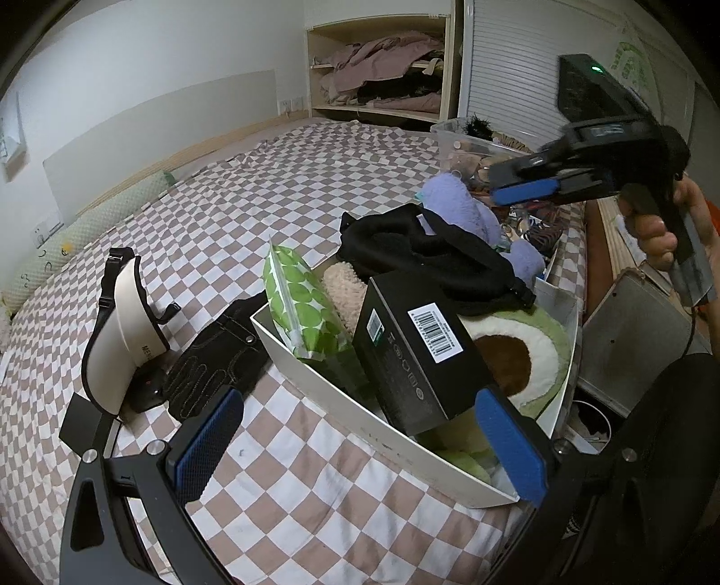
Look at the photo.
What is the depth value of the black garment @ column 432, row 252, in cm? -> 26.8 cm
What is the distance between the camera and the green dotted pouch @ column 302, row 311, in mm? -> 213 mm
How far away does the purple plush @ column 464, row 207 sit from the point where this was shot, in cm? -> 29.1 cm
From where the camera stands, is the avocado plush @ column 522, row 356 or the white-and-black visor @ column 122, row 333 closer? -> the avocado plush
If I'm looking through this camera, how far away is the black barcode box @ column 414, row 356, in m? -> 0.152 m
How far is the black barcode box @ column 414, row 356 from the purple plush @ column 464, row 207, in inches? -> 8.7 in
